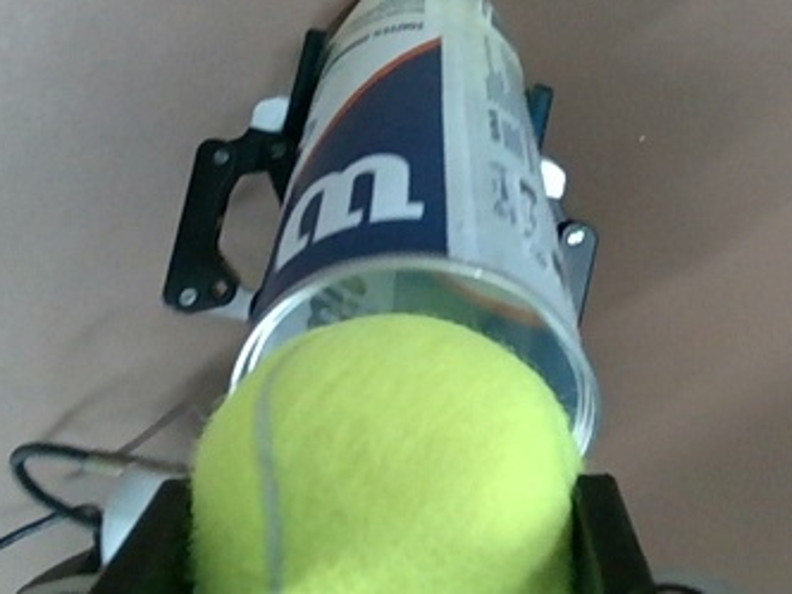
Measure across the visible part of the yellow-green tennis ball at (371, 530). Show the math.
True size ≈ 5.6 cm
Endpoints: (194, 530), (568, 530)
Size in pixels = 568 − 194 = 374 px
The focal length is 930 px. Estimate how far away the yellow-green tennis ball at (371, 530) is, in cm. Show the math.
Depth = focal length × true size / size in pixels = 930 × 5.6 / 374 = 13.9 cm
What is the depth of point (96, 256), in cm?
41.8
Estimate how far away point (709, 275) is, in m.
0.438
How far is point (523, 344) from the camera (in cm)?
19.1
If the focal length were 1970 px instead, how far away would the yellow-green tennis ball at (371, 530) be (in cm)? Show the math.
Depth = focal length × true size / size in pixels = 1970 × 5.6 / 374 = 29.5 cm
